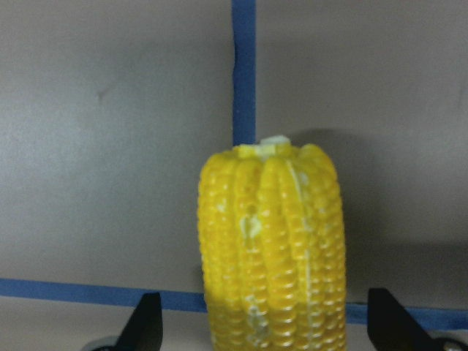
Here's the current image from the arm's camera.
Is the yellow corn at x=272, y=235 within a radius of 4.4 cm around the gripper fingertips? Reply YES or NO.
NO.
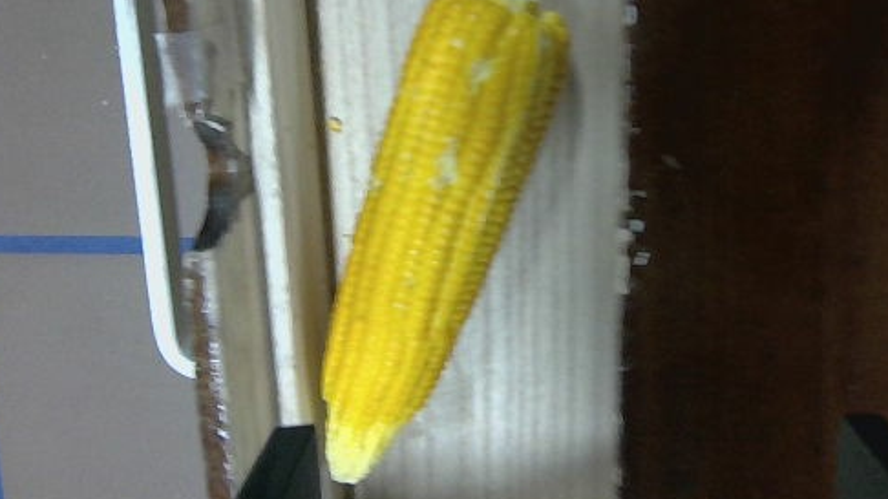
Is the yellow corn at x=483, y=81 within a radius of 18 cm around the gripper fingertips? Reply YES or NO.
YES.
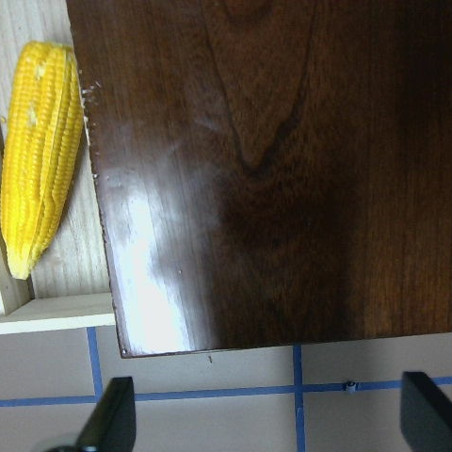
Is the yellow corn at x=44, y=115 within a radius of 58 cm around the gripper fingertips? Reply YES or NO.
YES.
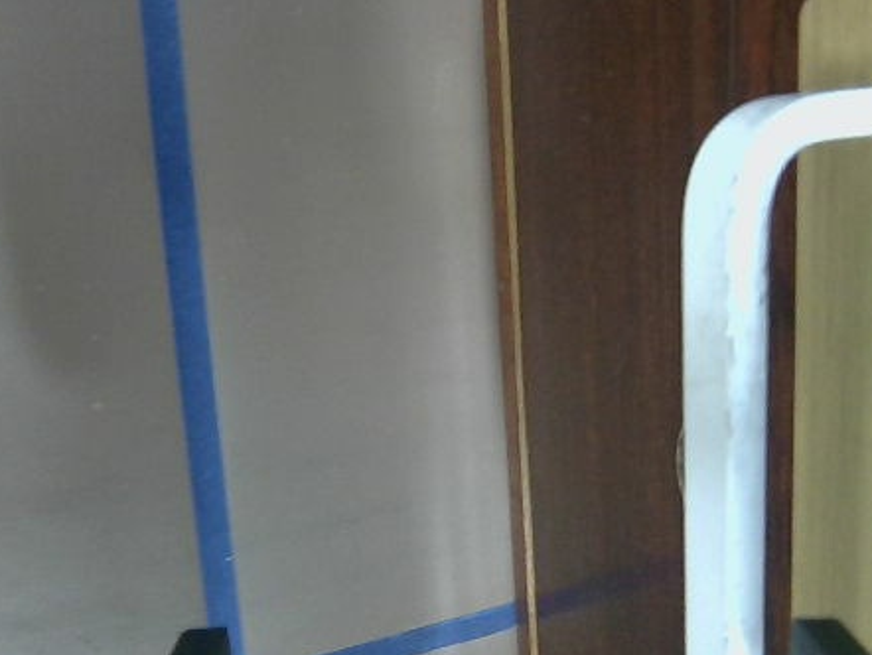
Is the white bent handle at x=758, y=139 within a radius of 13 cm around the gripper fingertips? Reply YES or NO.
YES.
